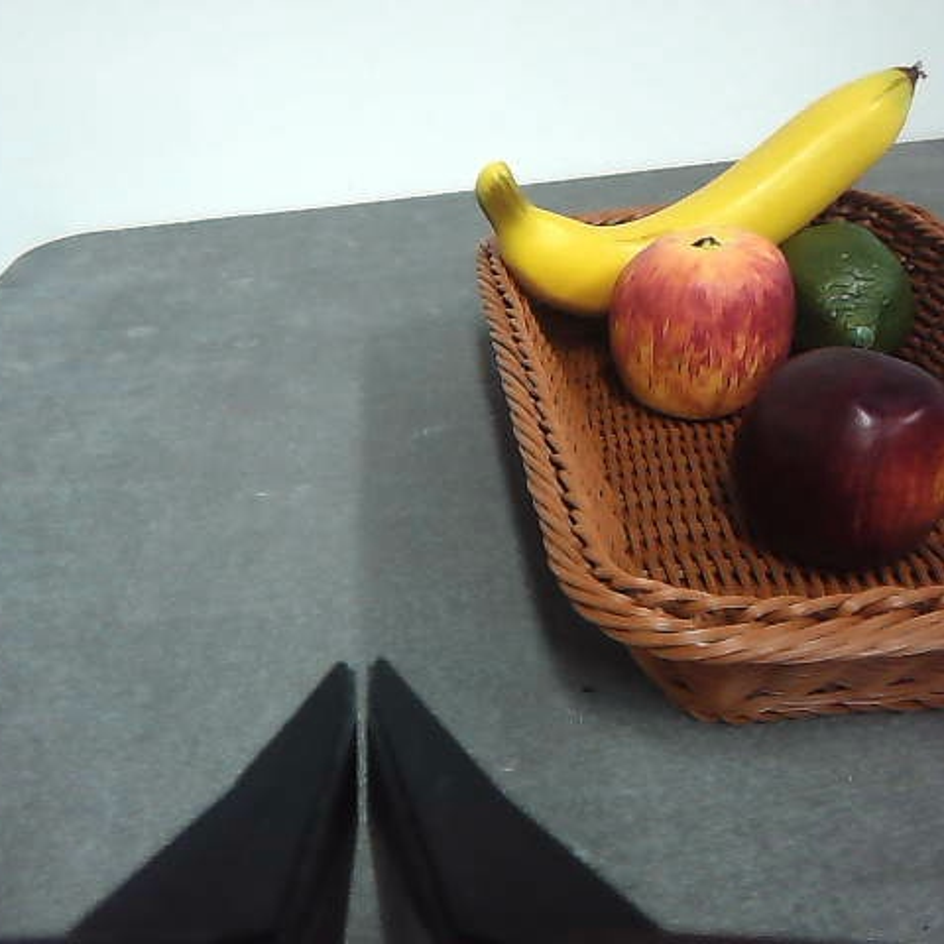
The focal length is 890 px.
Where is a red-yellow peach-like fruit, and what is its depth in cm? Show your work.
Position in the image: (701, 321)
Edges: (702, 229), (702, 417)
Apparent span = 417 - 229 = 188 px
Actual span ≈ 7.3 cm
Depth = focal length · actual span / apparent span = 890 · 7.3 / 188 = 34.6 cm
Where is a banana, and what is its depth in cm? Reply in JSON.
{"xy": [707, 195], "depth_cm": 39.6}
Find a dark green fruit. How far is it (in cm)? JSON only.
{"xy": [844, 286], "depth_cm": 35.3}
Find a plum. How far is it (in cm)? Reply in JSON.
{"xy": [844, 453], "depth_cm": 25.6}
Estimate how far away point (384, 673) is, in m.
0.12
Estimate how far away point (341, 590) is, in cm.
31.7
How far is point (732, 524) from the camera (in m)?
0.31
